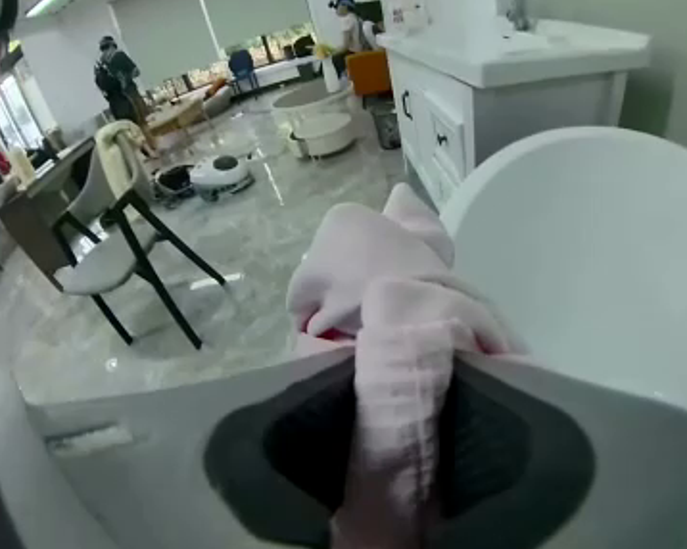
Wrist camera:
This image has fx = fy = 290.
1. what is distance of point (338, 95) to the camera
1697 millimeters.
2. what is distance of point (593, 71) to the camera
373 millimeters.
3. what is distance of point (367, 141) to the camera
2134 millimeters.
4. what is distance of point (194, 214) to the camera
2093 millimeters.
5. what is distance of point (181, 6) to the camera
3444 millimeters.
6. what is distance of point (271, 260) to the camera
1505 millimeters.
